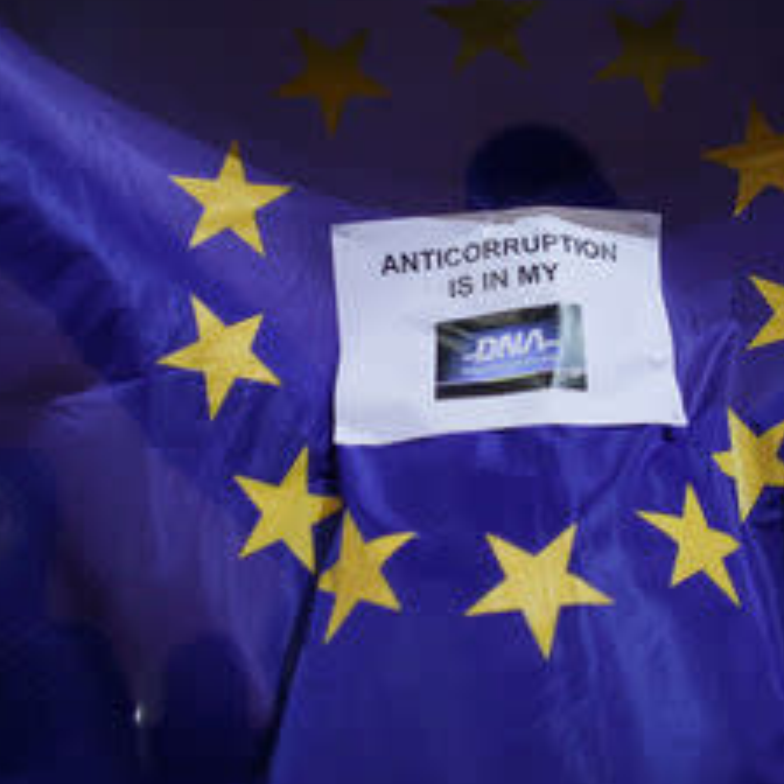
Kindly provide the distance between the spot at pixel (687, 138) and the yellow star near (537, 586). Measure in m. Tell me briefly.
~0.49m
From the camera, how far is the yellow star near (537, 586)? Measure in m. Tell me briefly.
Depth: 1.08m.
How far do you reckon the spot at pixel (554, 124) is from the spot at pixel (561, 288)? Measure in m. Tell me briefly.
Best guess: 0.18m.
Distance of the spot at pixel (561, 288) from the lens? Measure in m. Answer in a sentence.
I'd estimate 1.21m.
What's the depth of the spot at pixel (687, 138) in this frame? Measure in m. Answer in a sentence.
It's about 1.26m away.
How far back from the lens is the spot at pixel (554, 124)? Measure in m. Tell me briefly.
Roughly 1.25m.
